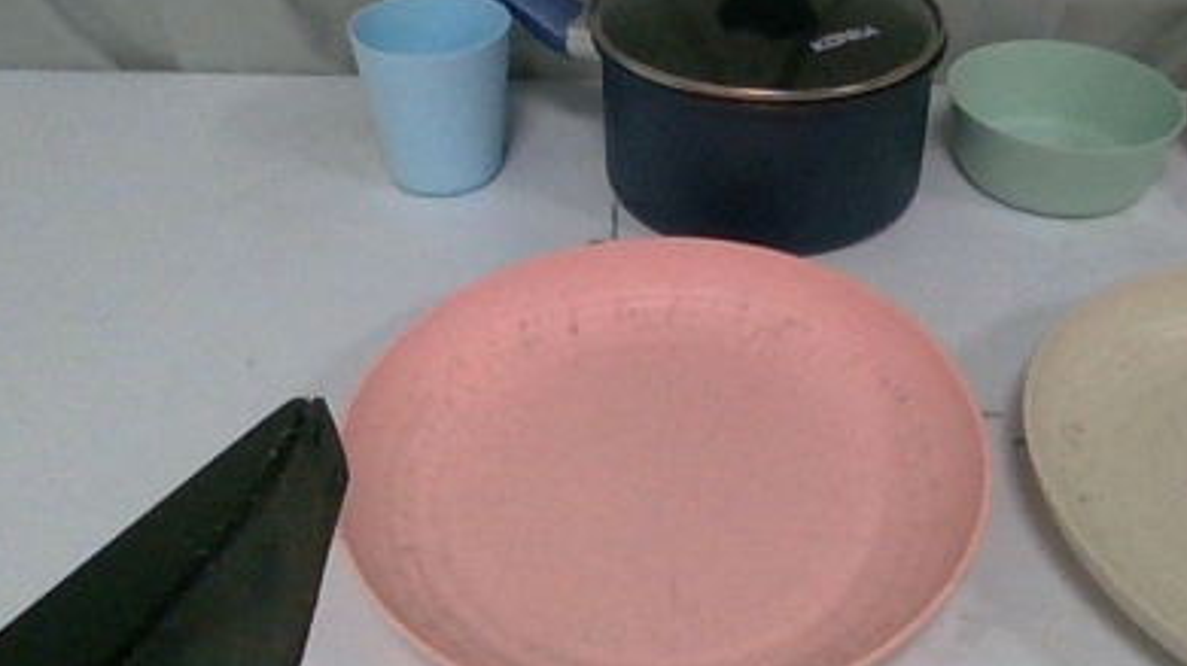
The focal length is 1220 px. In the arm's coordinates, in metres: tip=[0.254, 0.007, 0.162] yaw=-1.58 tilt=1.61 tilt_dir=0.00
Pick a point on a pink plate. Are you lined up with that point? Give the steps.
Pink plate: at (671, 485)
Spot straight below the gripper: below the image
Offset right in the image ≈ -0.010 m
Offset up in the image ≈ 0.258 m
Image right, in the arm's axes = (cos(yaw), sin(yaw)) = (cos(-1.58), sin(-1.58)) = (-0.009, -1.000)
Image up, in the arm's axes = (-sin(yaw), cos(yaw)) = (1.000, -0.009)
Move = offset right · image right + offset up · image up = -0.010 · (-0.009, -1.000) + 0.258 · (1.000, -0.009) = (0.258, 0.008) m
Goal = tip + move = (0.254, 0.007) + (0.258, 0.008) = (0.512, 0.015) m
Length of the move = √(0.258² + 0.008²) = 0.258 m
Lined up (within 0.02 m)? 0.258 ≥ 0.02, so no
